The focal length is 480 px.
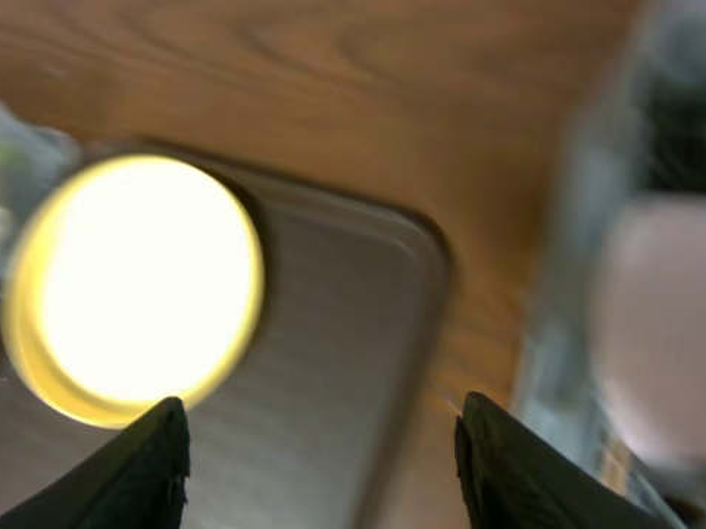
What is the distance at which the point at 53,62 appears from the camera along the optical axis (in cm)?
39.9

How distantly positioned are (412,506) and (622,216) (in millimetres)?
193

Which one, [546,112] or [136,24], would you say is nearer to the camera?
[546,112]

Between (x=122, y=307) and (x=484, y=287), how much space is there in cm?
24.8

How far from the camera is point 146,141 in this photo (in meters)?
0.364

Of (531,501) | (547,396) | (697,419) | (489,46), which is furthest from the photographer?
(489,46)

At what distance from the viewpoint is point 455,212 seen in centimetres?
32.2

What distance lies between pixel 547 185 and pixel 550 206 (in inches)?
0.56

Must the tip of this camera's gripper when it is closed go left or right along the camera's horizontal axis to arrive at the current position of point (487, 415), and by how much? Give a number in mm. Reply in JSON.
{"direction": "right", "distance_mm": 31}

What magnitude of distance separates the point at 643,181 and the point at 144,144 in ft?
1.083

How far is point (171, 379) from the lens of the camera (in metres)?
0.310

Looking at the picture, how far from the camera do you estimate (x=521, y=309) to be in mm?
302

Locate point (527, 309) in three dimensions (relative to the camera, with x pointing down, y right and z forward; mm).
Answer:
(27, 106, 301)

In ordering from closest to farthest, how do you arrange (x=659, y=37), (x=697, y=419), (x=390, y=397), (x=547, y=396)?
(x=697, y=419), (x=659, y=37), (x=547, y=396), (x=390, y=397)

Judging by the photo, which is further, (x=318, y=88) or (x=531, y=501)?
(x=318, y=88)

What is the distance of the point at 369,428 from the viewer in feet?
0.958

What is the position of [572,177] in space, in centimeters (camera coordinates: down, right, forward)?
(-5.6, 14.1, 31.7)

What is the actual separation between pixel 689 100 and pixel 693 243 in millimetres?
73

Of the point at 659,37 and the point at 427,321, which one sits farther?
the point at 427,321

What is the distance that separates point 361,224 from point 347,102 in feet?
0.319

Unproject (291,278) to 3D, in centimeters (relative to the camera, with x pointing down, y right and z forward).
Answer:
(0.9, -4.2, 32.2)

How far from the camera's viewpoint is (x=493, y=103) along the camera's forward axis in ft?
1.111

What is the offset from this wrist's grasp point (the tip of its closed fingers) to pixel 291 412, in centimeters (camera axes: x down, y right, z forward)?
(5.9, -3.1, 20.5)

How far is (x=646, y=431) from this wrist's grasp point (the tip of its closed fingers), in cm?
15.5

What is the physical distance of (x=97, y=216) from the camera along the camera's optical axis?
0.349 m

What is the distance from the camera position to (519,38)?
13.73 inches

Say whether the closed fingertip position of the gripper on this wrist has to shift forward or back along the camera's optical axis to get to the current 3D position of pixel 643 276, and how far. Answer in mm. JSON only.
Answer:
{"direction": "forward", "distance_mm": 98}
